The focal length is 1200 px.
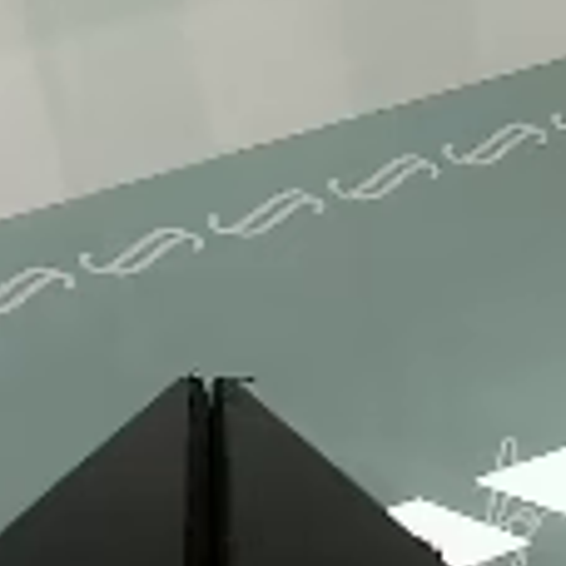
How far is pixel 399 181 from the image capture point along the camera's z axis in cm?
33.2

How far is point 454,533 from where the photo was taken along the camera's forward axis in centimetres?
36.5

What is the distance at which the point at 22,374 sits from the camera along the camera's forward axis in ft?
0.999

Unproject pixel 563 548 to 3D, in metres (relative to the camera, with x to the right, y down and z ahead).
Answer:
(0.088, 0.083, 0.382)

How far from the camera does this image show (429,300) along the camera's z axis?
0.344 meters

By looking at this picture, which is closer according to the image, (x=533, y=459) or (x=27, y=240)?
(x=27, y=240)

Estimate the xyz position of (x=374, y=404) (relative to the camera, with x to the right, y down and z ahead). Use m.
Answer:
(0.026, 0.035, 0.345)

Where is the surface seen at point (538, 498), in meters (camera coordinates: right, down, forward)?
(0.078, 0.066, 0.374)

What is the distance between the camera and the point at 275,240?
0.323m

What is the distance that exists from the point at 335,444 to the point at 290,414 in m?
0.018

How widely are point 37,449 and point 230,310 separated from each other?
6.3 cm

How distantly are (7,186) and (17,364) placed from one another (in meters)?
0.046

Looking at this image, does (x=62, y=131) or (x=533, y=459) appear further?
(x=533, y=459)

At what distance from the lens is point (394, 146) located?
0.329 meters

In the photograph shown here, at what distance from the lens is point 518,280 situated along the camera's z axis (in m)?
0.354

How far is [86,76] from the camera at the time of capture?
293 mm

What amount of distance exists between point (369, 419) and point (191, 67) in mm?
114

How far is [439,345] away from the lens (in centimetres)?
34.9

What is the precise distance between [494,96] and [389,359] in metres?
0.080

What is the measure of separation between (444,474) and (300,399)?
54mm
